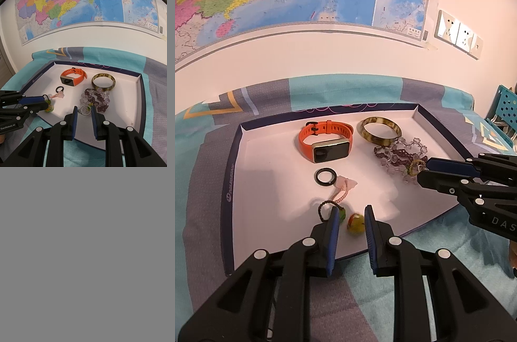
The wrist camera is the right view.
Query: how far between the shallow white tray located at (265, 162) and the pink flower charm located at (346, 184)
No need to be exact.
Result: about 102 millimeters
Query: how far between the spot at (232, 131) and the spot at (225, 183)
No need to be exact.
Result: about 138 millimeters
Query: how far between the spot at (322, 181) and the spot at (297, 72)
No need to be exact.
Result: about 232 millimeters
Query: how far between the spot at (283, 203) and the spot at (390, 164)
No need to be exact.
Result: about 129 millimeters
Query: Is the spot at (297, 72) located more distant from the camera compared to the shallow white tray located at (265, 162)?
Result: yes
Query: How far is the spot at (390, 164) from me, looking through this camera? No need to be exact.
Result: about 192 millimeters
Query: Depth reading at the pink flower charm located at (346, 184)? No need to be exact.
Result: about 155 millimeters
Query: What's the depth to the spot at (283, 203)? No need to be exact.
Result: about 148 millimeters
